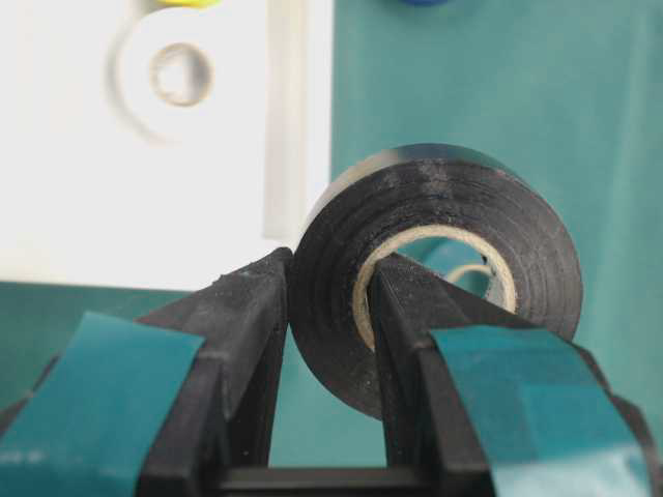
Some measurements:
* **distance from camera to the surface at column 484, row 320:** 4 in
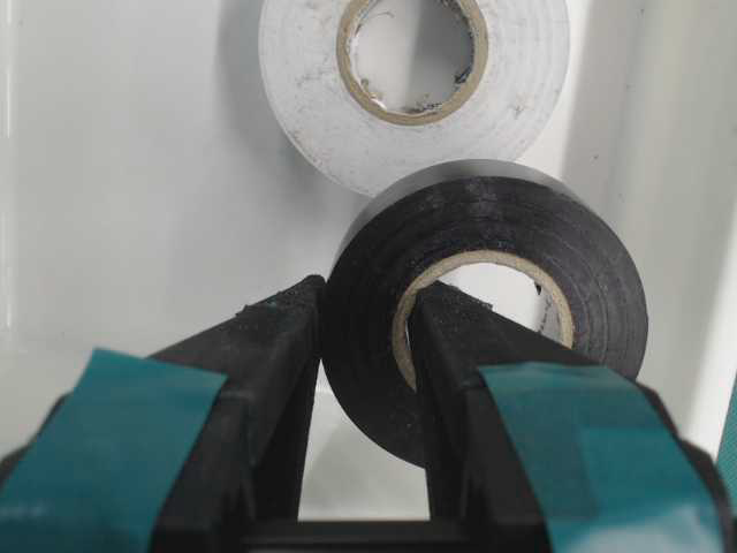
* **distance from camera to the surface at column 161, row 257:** 9 in
